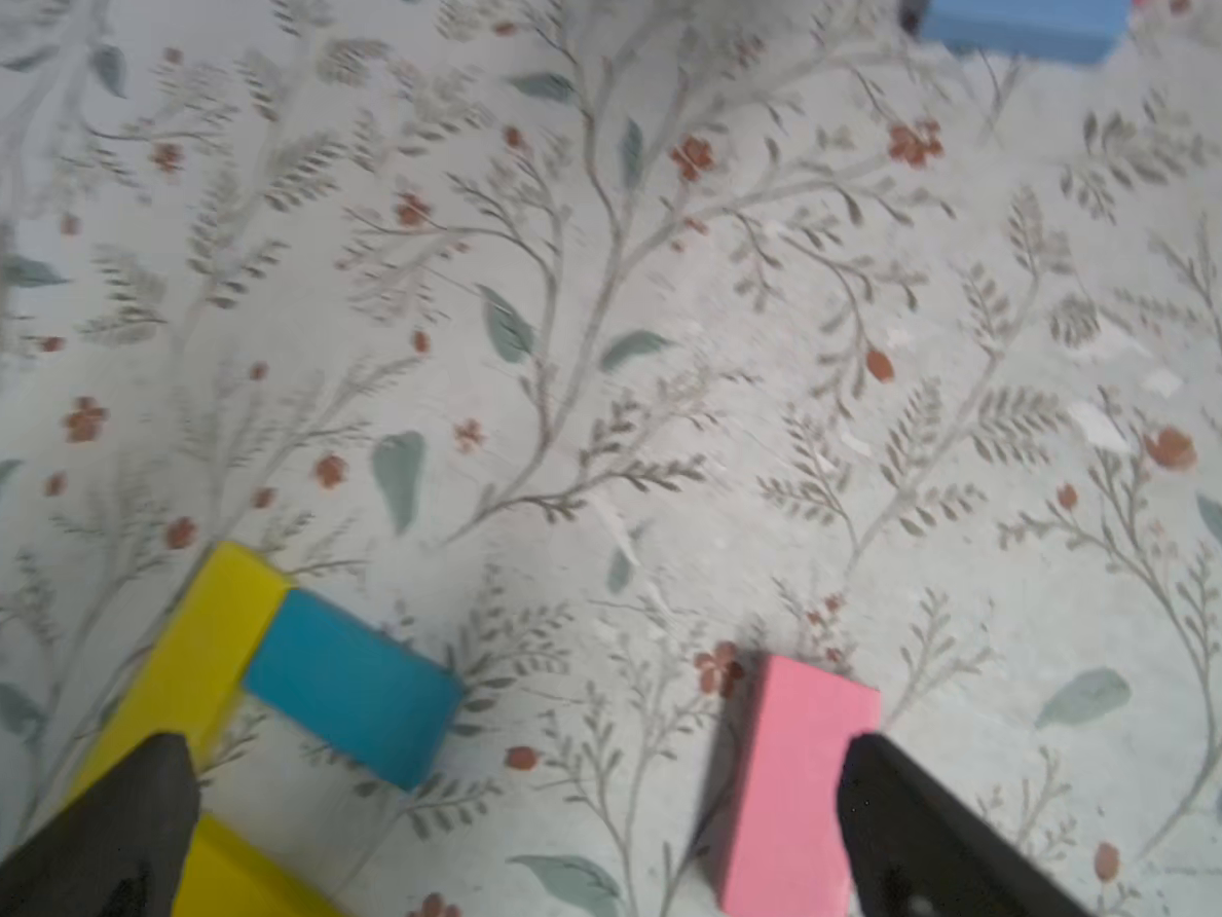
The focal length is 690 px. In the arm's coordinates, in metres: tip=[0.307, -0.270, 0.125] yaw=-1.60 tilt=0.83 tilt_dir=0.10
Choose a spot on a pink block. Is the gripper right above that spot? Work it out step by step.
Pink block: pixel (797, 806)
Going straight down, the gripper lands at: (572, 701)
Error right in the picture ≈ 0.058 m
Error up in the picture ≈ -0.021 m
Picture right, in the arm's axes = (cos(yaw), sin(yaw)) = (cos(-1.60), sin(-1.60)) = (-0.029, -1.000)
Picture up, in the arm's axes = (-sin(yaw), cos(yaw)) = (1.000, -0.029)
Move = error right * picture right + error up * picture up = 0.058 * (-0.029, -1.000) + (-0.021) * (1.000, -0.029) = (-0.023, -0.057) m
Target = tip + move = (0.307, -0.270) + (-0.023, -0.057) = (0.284, -0.327) m
Distance to move = sqrt((-0.023)^2 + (-0.057)^2) = 0.061 m
Lined up (within 0.02 m)? 0.061 >= 0.02, so no
